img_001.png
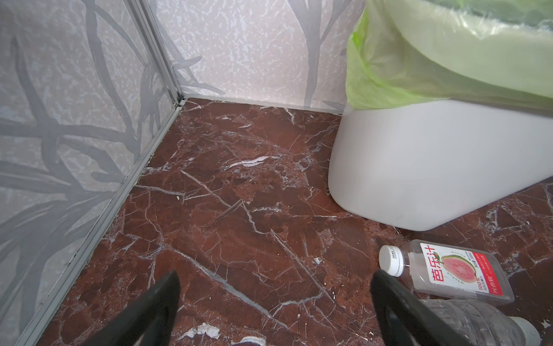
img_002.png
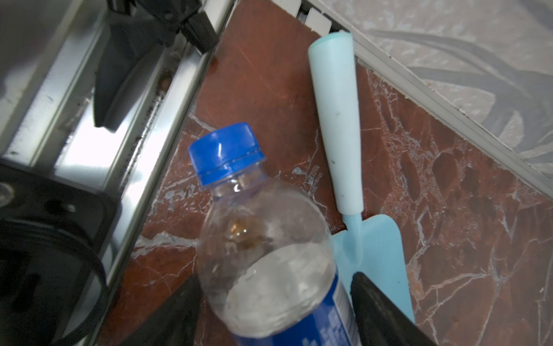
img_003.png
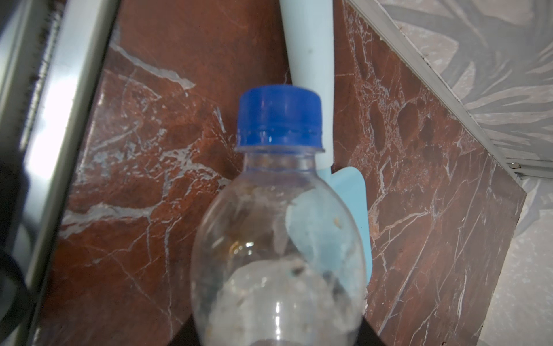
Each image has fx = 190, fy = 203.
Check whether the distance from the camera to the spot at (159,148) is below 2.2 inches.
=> nope
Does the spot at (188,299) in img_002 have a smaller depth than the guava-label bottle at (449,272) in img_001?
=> yep
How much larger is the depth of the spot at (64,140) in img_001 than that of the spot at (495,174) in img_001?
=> 5.3 inches
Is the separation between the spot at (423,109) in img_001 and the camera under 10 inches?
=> yep
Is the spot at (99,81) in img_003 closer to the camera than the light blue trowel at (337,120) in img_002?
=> yep
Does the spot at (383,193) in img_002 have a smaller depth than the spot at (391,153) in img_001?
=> yep
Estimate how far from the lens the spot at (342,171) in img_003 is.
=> 5.6 inches
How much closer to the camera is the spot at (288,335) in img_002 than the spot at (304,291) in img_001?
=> 9.0 inches
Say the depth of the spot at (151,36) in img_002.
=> 3.6 inches
